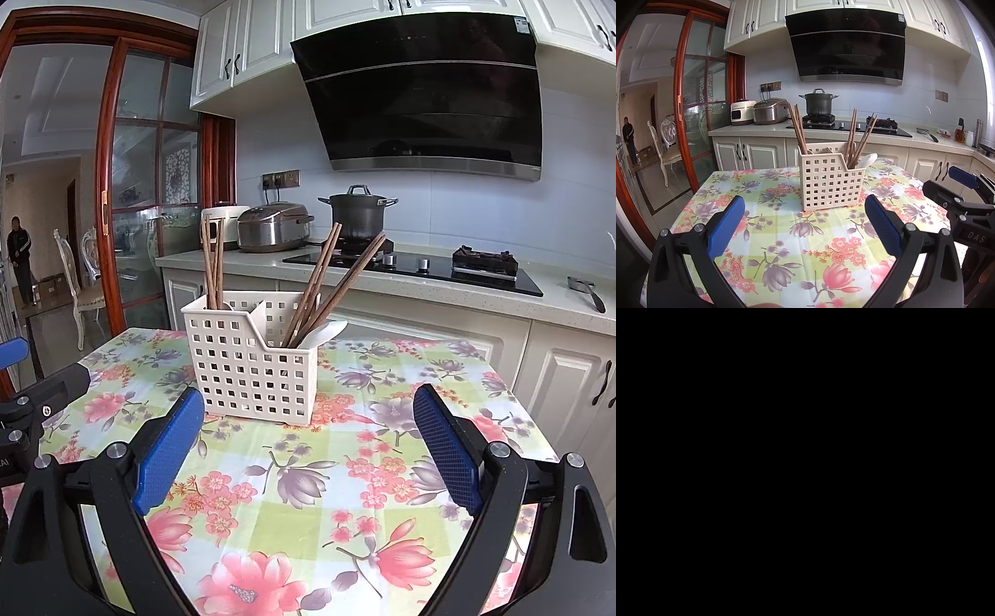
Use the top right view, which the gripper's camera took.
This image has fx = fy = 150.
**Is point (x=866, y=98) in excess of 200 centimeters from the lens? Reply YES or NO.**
NO

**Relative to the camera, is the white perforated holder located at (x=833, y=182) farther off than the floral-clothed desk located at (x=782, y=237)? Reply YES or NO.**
YES

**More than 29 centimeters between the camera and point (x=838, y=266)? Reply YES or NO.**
NO

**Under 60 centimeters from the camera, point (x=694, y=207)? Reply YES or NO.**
YES

